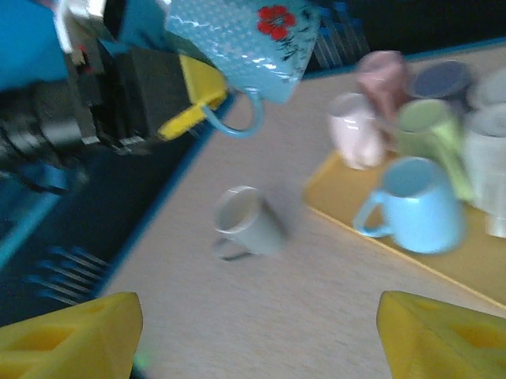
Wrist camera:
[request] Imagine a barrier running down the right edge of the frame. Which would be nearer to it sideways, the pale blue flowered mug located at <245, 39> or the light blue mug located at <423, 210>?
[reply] the light blue mug
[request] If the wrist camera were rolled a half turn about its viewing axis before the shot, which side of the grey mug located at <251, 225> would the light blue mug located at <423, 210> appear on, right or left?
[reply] left
